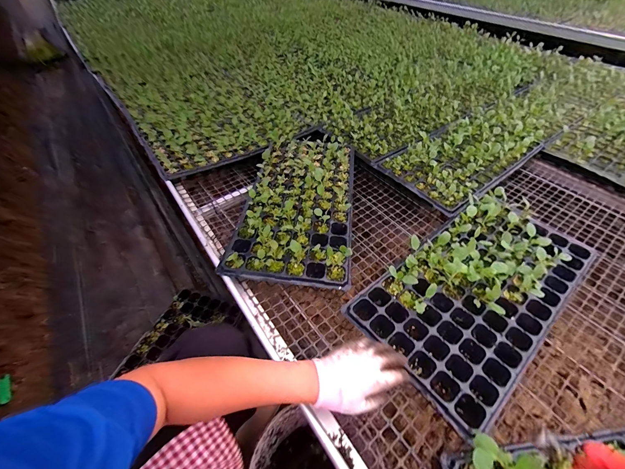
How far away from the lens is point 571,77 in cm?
114.6

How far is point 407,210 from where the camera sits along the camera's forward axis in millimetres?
762

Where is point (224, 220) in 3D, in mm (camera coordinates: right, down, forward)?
(-229, -36, 713)

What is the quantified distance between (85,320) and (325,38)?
5.779 feet

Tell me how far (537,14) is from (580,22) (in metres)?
0.253

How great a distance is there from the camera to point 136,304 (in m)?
1.032

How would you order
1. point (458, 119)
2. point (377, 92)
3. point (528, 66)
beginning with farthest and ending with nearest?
point (528, 66), point (377, 92), point (458, 119)

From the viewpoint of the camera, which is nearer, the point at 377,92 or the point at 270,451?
the point at 270,451

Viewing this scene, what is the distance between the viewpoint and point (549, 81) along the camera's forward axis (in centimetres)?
113.5

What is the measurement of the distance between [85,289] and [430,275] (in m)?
1.268

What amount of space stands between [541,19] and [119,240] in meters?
2.641

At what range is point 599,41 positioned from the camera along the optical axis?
57.34 inches

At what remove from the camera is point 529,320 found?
1.697 ft

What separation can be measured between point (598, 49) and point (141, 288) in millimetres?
2506

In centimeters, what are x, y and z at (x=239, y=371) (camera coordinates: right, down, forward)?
(-10.3, 19.4, 39.0)

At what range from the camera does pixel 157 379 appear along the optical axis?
0.353 meters

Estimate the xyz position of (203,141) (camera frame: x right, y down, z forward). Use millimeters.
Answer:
(-355, -305, 897)

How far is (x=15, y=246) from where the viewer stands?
42.23 inches

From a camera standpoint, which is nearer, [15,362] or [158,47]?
[15,362]

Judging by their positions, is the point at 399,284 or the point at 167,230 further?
the point at 167,230

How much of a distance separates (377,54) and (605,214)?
1.162 meters

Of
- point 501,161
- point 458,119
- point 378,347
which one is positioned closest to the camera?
point 378,347

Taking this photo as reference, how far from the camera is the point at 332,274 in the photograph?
580 millimetres
